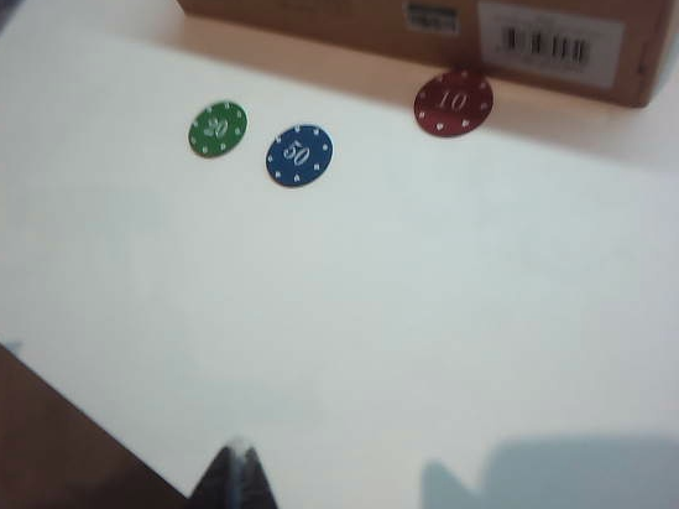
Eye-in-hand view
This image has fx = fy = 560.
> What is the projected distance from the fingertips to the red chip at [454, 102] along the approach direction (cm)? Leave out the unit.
22.0
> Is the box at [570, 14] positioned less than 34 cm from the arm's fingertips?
Yes
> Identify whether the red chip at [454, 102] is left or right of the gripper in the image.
right
